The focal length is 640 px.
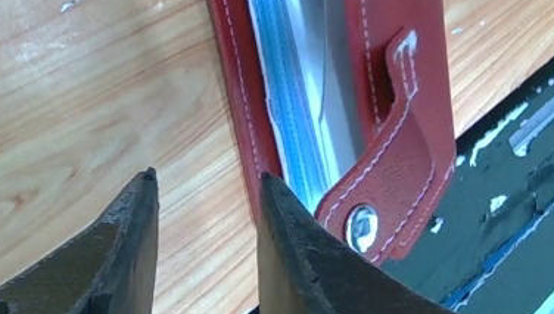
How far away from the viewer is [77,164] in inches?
6.29

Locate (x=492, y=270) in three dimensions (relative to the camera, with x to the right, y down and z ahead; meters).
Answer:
(0.097, 0.051, 0.304)

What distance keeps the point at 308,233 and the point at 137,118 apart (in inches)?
3.05

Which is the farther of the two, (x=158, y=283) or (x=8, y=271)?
(x=158, y=283)

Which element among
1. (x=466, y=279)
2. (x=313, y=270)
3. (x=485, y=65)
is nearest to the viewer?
(x=313, y=270)

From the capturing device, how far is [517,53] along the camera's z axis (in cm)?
27.9

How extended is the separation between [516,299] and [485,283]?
0.110ft

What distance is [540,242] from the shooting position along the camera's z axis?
331 millimetres

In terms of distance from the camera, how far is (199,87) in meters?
0.18

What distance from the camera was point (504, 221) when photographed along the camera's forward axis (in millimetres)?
307

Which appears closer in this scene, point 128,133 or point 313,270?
point 313,270

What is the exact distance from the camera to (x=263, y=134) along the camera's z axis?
18.9cm

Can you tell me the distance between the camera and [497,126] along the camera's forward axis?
0.29 meters

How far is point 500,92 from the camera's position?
278 mm

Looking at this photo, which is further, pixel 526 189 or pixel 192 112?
pixel 526 189

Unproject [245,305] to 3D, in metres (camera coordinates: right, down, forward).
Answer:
(-0.011, 0.049, 0.213)

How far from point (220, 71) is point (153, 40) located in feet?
0.08

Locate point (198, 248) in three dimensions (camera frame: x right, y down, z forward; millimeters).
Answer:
(-24, 27, 193)

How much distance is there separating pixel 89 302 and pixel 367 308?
0.109 feet

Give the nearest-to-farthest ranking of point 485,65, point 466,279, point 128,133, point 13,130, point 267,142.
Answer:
point 13,130 → point 128,133 → point 267,142 → point 485,65 → point 466,279

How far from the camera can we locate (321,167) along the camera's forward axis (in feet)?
0.62

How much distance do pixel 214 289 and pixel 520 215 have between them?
0.18m

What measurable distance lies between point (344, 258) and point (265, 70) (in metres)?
0.09
